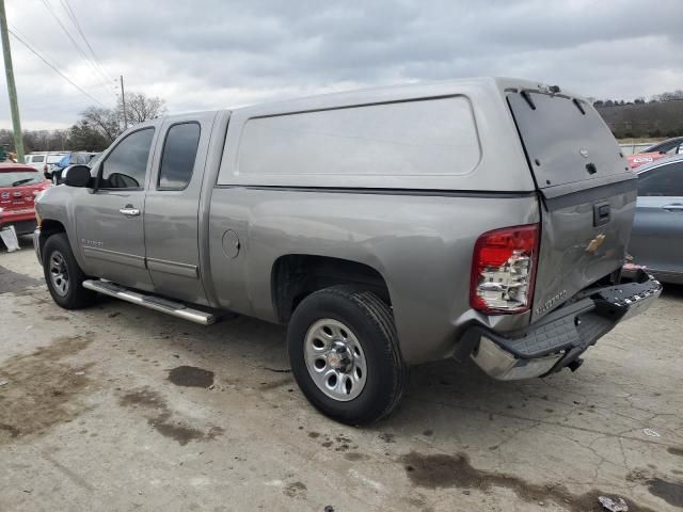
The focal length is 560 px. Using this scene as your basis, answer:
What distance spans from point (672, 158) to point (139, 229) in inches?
214

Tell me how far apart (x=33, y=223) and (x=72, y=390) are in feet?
25.2

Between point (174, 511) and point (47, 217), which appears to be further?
point (47, 217)

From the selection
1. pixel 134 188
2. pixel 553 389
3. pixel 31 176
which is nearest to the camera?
pixel 553 389

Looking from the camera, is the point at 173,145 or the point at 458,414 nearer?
the point at 458,414

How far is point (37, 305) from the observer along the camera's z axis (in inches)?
248

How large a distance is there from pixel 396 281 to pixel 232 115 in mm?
1944

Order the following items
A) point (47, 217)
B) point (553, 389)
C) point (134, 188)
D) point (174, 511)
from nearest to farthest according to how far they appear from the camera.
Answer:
point (174, 511) → point (553, 389) → point (134, 188) → point (47, 217)

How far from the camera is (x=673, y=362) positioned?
440 centimetres

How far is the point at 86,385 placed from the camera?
13.4ft

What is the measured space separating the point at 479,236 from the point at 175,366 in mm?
2842

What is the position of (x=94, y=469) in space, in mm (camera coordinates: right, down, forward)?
(-1338, 1158, 3021)

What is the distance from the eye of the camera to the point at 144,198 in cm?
455

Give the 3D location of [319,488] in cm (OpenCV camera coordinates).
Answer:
(-11, 119, 285)

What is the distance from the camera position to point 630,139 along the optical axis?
125 ft

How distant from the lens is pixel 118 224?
4.82 metres

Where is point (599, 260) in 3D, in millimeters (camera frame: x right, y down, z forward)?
(1614, 30, 3496)

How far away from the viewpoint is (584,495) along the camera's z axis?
2.77 meters

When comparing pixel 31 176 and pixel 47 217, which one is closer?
pixel 47 217

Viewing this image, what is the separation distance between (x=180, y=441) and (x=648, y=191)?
17.7 ft

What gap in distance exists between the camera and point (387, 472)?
9.80ft

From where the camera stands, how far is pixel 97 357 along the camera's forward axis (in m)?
4.64

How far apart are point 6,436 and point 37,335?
2.05 m
